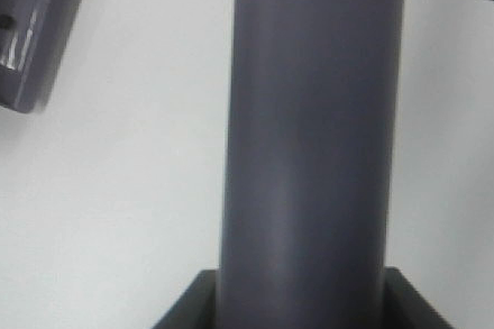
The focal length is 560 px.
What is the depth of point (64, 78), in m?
0.375
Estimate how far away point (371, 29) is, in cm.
9.6
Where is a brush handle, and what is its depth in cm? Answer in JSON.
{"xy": [311, 139], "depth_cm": 9.3}
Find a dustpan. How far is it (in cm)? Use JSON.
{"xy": [33, 15], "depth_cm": 35.2}
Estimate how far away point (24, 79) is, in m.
0.356
